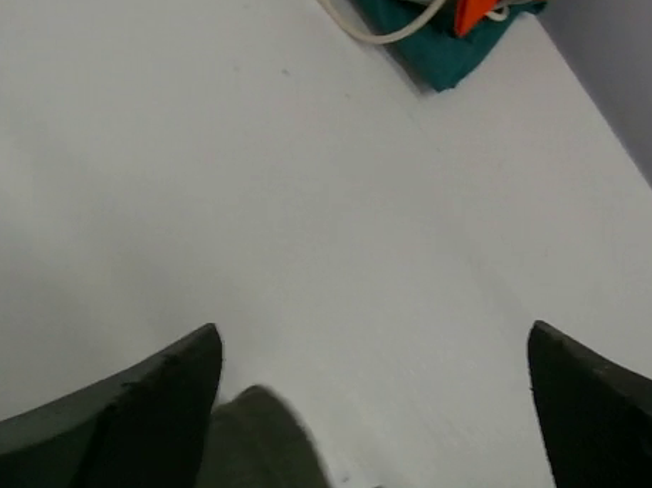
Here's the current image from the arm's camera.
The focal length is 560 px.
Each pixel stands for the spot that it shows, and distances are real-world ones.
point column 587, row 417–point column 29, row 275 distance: 27.4 centimeters
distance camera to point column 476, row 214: 42.6 centimeters
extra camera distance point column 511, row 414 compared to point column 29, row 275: 9.0 centimeters
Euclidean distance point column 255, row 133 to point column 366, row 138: 8.3 centimeters
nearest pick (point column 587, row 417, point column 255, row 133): Point column 587, row 417
